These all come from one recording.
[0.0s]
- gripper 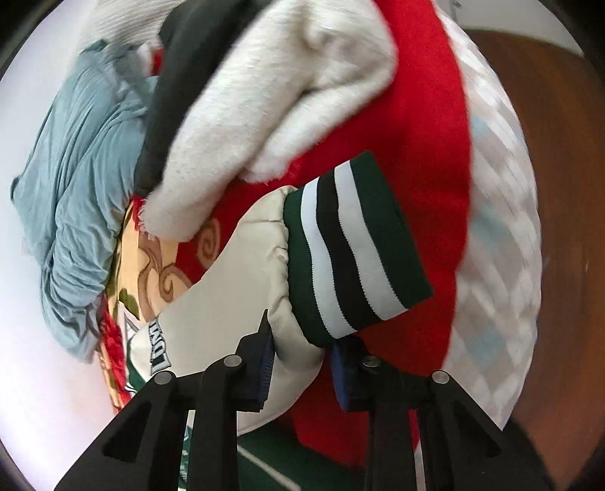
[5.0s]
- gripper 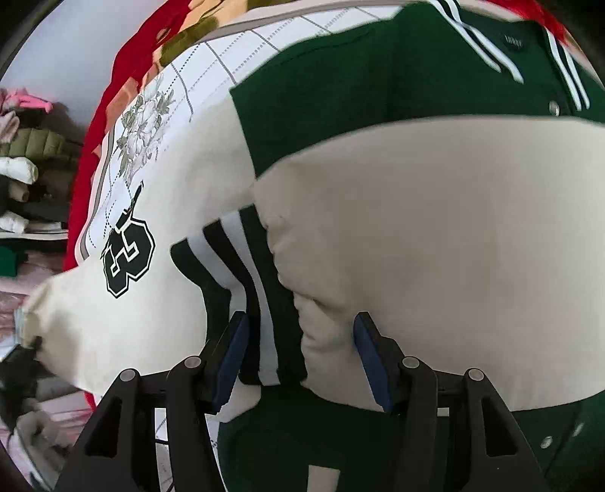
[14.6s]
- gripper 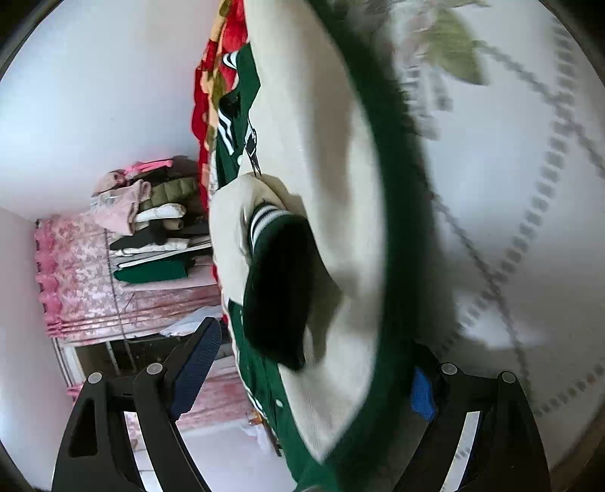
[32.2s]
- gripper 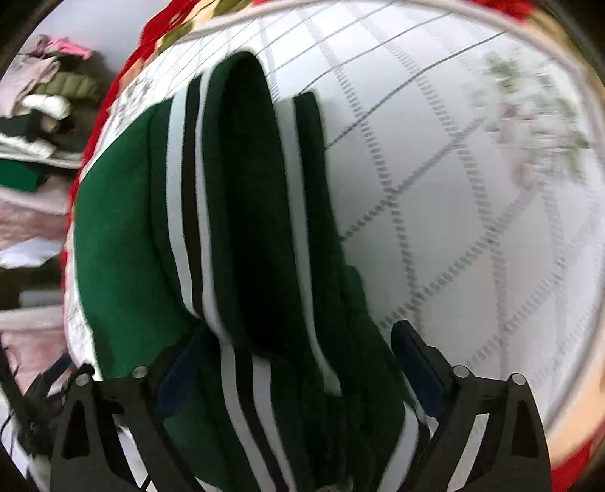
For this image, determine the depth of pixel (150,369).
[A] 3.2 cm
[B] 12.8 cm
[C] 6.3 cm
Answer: [C]
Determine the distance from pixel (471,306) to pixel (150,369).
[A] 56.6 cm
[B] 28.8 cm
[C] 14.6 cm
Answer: [C]
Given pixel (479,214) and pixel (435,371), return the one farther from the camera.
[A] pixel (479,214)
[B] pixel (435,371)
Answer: [A]
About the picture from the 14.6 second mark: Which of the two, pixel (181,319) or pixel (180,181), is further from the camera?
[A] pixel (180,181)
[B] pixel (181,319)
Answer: [B]
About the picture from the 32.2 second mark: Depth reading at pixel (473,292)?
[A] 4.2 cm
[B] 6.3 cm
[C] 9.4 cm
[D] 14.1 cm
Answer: [C]
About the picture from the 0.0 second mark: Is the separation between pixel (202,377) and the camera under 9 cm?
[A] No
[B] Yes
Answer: [B]
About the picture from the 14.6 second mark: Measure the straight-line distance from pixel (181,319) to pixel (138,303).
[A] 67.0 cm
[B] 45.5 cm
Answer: [B]
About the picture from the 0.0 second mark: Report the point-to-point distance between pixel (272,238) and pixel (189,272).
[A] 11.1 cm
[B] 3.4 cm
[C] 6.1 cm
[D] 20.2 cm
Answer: [D]
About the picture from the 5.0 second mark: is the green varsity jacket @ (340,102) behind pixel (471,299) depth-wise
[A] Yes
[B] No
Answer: [A]
